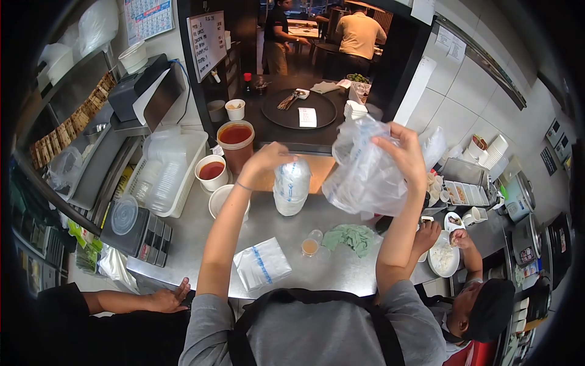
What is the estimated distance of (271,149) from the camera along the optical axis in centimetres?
39.3

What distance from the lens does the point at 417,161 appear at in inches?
10.14

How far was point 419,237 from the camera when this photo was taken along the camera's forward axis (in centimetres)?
49.6

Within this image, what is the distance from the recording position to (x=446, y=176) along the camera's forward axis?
32.04 inches

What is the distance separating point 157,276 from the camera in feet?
1.58

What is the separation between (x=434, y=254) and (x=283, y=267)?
627 millimetres

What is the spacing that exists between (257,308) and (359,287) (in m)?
0.44

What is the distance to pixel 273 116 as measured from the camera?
2.957 feet

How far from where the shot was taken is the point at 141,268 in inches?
18.88

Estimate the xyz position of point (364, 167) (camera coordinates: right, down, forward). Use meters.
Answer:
(0.113, -0.033, 0.304)

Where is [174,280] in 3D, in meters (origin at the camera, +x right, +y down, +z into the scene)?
(-0.431, 0.326, 0.488)

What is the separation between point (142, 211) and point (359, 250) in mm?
734

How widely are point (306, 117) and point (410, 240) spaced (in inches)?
28.19

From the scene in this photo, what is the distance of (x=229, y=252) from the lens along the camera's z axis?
32.8 centimetres

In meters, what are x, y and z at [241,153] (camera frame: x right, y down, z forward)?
(-0.201, -0.118, 0.639)

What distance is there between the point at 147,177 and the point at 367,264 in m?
0.89

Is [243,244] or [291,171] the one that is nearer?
[291,171]

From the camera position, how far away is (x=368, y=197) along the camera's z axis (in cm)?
31.9

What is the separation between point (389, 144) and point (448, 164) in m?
0.81

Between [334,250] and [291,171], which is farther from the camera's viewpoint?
[334,250]
